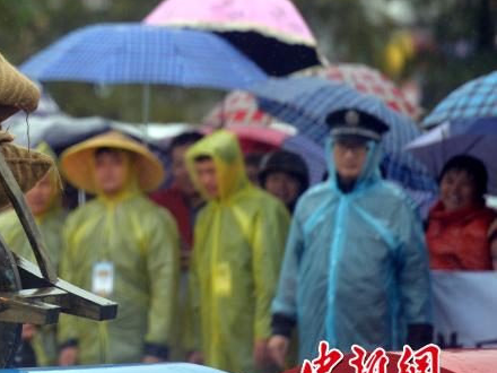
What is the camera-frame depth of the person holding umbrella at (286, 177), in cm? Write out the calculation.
Opposite edges: (262, 161), (306, 190)
True size across the line of sight ≈ 29.9 cm
Size in pixels = sqrt((306 - 262)^2 + (190 - 161)^2) = 53 px
Focal length ≈ 3460 px
Distance = focal length * true size / size in pixels = 3460 * 29.9 / 53 = 1952.0 cm
